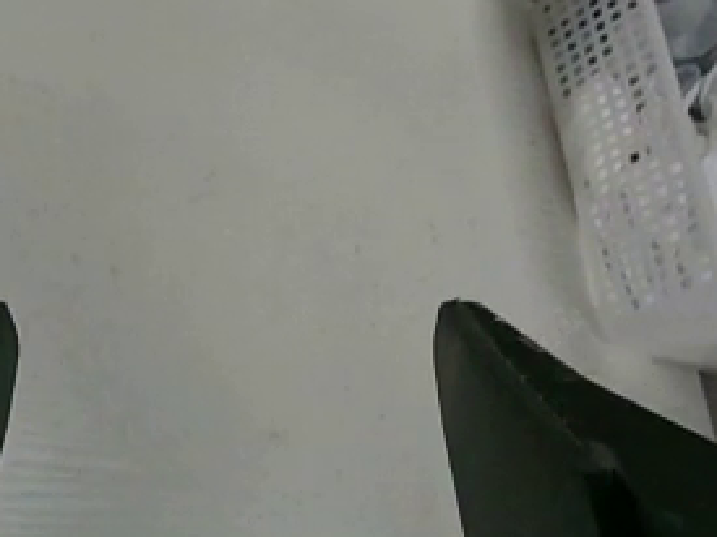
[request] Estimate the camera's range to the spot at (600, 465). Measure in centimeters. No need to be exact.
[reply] Roughly 9 centimeters.
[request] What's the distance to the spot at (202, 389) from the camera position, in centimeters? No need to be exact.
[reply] Depth: 42 centimeters.
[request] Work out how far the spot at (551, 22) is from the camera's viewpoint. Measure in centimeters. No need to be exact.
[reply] It's 77 centimeters away.
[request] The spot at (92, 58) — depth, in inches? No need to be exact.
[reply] The camera is 17 inches from the spot at (92, 58).
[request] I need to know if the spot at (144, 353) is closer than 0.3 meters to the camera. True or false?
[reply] False.
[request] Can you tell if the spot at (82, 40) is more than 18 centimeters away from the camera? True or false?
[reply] True.
